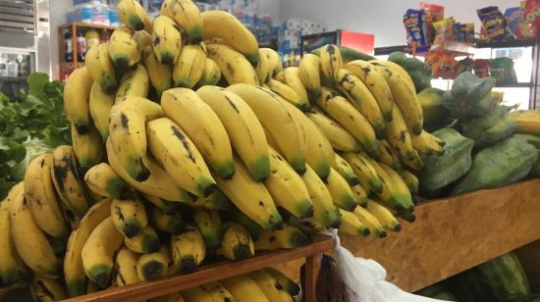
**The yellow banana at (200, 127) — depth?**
1.17 metres

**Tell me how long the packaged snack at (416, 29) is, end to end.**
0.23 metres

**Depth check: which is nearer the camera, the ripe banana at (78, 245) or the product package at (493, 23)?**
the ripe banana

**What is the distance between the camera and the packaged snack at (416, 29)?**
3.97 metres

